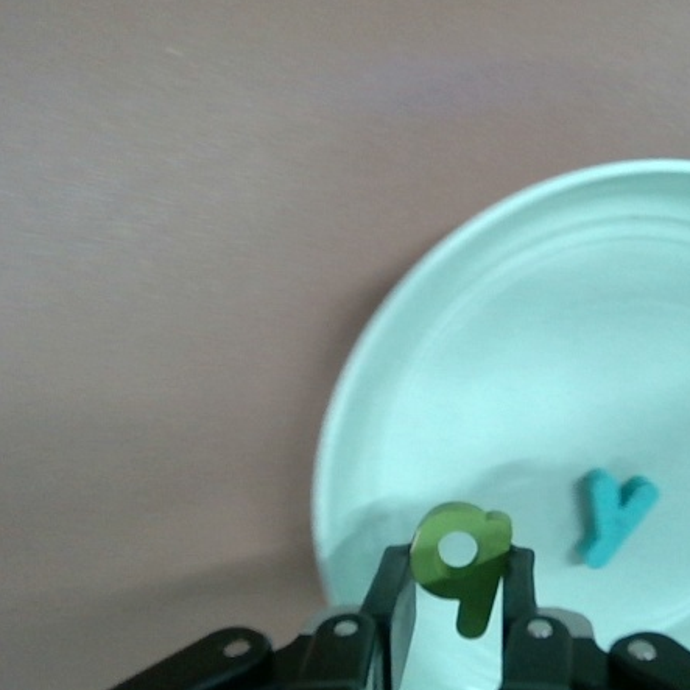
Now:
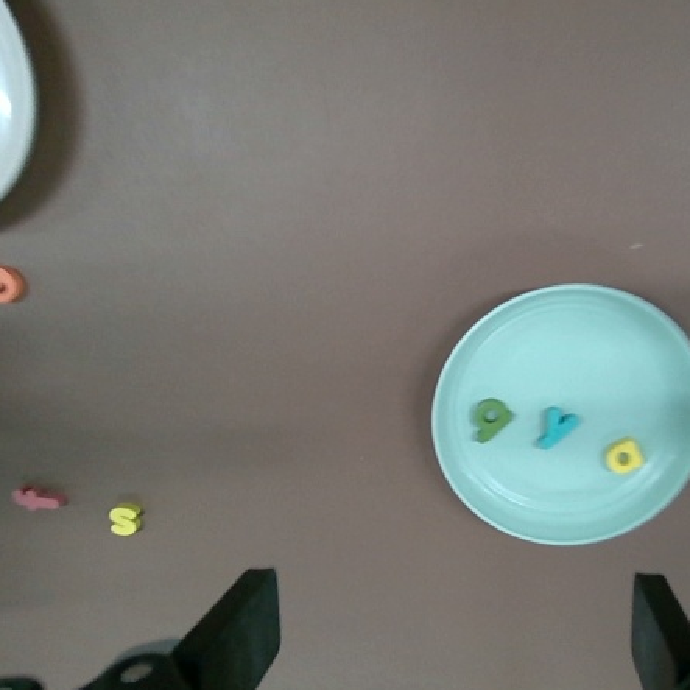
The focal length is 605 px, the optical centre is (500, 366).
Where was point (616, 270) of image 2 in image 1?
[681, 139]
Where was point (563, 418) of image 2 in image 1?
[624, 491]
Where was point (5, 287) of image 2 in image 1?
out of view
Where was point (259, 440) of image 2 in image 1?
out of view
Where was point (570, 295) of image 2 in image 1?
[602, 202]
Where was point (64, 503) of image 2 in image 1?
out of view
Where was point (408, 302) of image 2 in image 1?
[218, 296]
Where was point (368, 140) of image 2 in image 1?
out of view
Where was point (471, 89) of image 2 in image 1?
out of view
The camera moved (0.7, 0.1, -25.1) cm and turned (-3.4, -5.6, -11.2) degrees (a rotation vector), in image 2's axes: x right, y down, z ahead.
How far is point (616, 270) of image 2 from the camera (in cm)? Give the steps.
In image 1: (681, 139)
Lens distortion: small
With the camera's turn undone = (681, 139) rotated by (3.4, 5.6, 11.2) degrees = (800, 136)
Disparity in x = 800 - 616 = 184 px
Pixels from centre = 800 - 500 = 300 px
Depth = (focal length · move right - pixels from centre · move ahead) / disparity = (605 · 0.7 - 300 · (-25.1)) / 184 = (423.5 - (-7530)) / 184 = 7953.5 / 184 = 43.2 cm
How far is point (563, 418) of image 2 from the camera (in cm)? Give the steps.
In image 1: (624, 491)
Lens distortion: small
With the camera's turn undone = (624, 491) rotated by (3.4, 5.6, 11.2) degrees = (661, 484)
Disparity in x = 661 - 563 = 98 px
Pixels from centre = 661 - 500 = 161 px
Depth = (focal length · move right - pixels from centre · move ahead) / disparity = (605 · 0.7 - 161 · (-25.1)) / 98 = (423.5 - (-4041.1)) / 98 = 4464.6 / 98 = 45.6 cm
